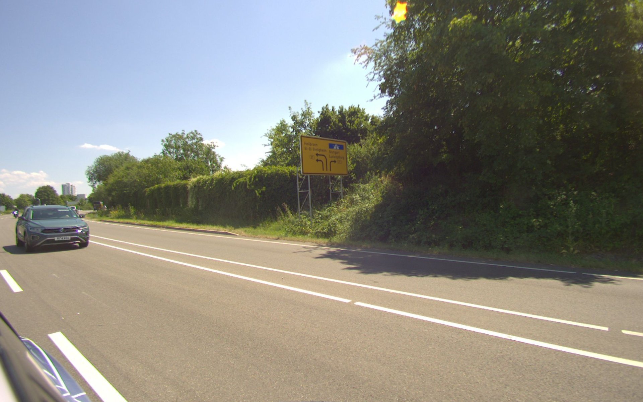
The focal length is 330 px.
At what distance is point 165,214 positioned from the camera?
28604 mm

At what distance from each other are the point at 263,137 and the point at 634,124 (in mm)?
22878

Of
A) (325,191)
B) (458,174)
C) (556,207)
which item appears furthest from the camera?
(325,191)

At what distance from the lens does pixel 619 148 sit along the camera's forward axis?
11268 millimetres

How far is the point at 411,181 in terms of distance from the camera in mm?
16404

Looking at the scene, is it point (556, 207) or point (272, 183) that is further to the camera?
point (272, 183)

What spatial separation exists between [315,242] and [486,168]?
7116 mm

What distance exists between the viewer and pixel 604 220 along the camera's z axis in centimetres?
945

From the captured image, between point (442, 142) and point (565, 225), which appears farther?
point (442, 142)

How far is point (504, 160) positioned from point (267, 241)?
9586 millimetres

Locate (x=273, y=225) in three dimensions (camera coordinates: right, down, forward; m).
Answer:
(-2.21, 1.28, 17.21)

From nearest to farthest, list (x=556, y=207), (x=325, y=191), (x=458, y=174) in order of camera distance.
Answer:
1. (x=556, y=207)
2. (x=458, y=174)
3. (x=325, y=191)

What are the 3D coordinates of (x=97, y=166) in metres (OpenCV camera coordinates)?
(-43.37, -6.32, 66.08)

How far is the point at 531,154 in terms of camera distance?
10.6 m

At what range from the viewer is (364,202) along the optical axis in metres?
16.4

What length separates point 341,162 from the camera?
1702cm

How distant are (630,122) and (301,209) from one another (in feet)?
45.3

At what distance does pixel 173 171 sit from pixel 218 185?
21.3m

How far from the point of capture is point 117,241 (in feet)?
48.7

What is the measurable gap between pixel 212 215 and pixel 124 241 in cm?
753

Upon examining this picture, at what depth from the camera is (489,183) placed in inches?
502

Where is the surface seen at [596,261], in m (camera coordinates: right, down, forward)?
(6.45, 1.39, 7.69)

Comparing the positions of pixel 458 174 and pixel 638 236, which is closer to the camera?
pixel 638 236
